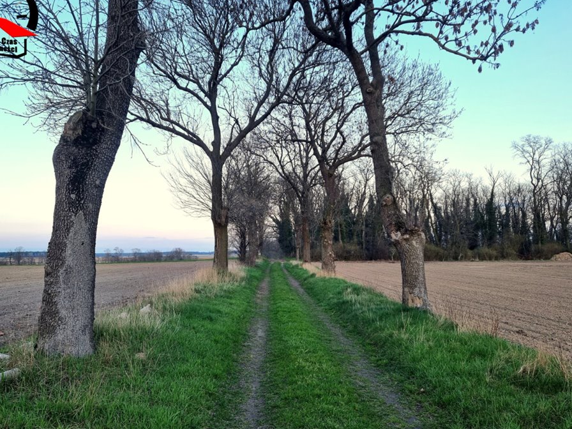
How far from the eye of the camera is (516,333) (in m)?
8.95

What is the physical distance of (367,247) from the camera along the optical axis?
72.0 meters

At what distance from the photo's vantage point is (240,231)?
40.2 m

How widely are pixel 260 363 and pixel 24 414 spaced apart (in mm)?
3638

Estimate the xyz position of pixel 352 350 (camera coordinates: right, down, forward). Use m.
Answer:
(1.37, 2.81, 7.07)

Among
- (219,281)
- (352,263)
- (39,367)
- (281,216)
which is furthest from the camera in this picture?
(352,263)

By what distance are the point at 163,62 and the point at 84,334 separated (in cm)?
1109

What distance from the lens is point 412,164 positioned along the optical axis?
16500 mm

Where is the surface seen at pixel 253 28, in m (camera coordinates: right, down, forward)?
(-1.21, -6.80, 12.59)

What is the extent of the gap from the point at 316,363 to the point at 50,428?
12.5 feet

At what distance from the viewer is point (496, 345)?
18.8 feet

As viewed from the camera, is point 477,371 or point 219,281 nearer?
point 477,371

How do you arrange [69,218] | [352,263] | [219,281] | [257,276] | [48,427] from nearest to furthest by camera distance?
[48,427] → [69,218] → [219,281] → [257,276] → [352,263]

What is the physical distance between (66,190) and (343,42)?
27.1 feet

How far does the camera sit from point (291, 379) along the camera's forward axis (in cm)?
519

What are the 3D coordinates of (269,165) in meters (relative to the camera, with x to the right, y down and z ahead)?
(-1.48, -4.24, 29.54)

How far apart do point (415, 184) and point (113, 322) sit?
13331 mm

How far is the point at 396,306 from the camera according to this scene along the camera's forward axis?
9379 millimetres

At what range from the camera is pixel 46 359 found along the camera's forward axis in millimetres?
4514

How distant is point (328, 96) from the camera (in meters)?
18.2

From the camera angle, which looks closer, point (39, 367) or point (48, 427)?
point (48, 427)

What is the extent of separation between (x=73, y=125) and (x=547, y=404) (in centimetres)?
735
